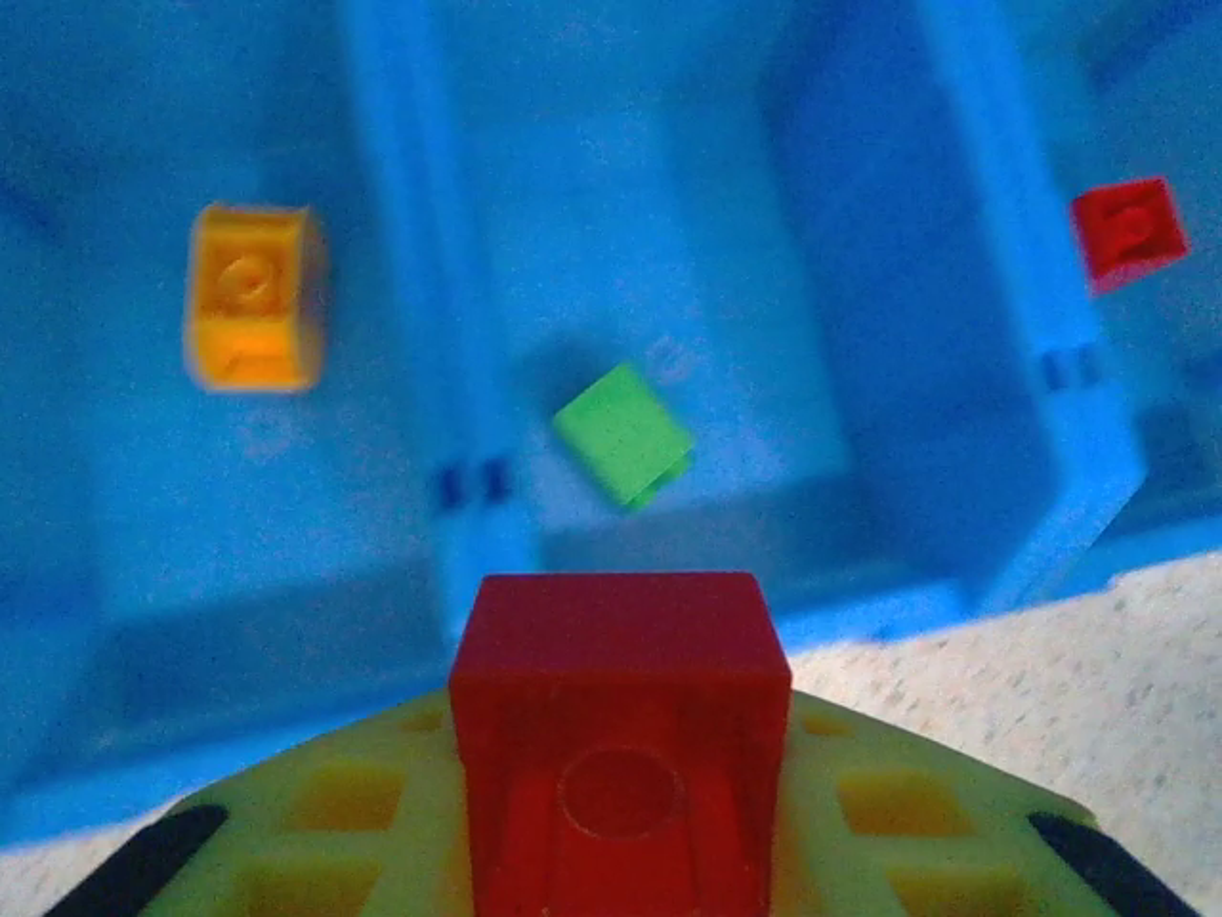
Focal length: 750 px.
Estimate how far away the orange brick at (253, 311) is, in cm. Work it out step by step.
True size ≈ 6.0 cm
Edges: (252, 392), (256, 209)
Size in pixels = √((256 - 252)² + (392 - 209)²) = 183 px
Depth = focal length · true size / size in pixels = 750 · 6.0 / 183 = 24.6 cm
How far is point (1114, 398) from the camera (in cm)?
18.8
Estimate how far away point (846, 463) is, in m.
0.291
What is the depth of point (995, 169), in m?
0.196
